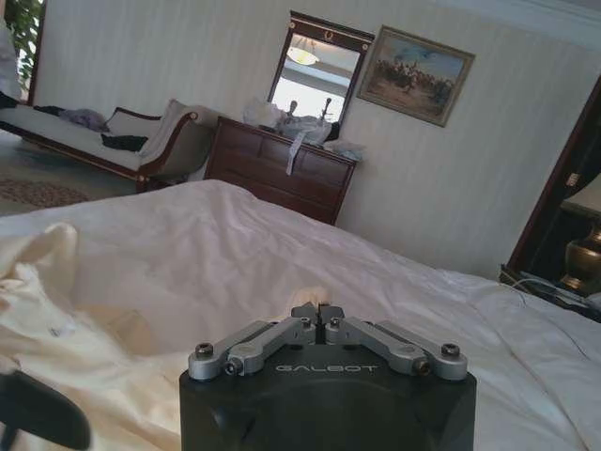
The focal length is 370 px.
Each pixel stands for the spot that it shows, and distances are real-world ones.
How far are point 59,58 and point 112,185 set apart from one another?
153.7cm

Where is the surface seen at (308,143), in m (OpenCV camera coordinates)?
(0.097, -0.676, 2.928)

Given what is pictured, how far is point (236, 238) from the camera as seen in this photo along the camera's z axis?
959 millimetres

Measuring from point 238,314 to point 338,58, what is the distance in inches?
120.60

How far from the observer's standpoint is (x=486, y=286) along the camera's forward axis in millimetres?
1321

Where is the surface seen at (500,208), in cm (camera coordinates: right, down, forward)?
(179.2, -17.6, 321.2)

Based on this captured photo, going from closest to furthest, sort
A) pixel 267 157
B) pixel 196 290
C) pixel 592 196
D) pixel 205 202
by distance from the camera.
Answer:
1. pixel 196 290
2. pixel 205 202
3. pixel 592 196
4. pixel 267 157

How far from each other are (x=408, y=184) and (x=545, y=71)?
138.5 cm

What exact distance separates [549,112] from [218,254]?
10.900 feet

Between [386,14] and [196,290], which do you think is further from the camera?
[386,14]

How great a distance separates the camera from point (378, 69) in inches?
123.80

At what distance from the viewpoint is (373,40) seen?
3.101 meters

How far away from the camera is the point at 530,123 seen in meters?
3.049

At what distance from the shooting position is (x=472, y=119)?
3117 mm

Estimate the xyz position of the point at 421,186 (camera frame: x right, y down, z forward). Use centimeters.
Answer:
(112.0, -37.4, 329.1)

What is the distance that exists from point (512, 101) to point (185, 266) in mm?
3297

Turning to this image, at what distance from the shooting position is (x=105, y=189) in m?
3.089

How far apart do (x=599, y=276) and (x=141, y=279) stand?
7.649ft

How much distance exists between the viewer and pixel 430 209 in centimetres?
331.4

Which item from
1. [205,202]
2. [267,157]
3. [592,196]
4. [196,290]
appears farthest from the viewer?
[267,157]

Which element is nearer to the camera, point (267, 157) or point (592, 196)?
point (592, 196)

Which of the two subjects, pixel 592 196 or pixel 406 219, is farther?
pixel 406 219

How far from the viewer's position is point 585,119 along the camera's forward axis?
288.3 centimetres
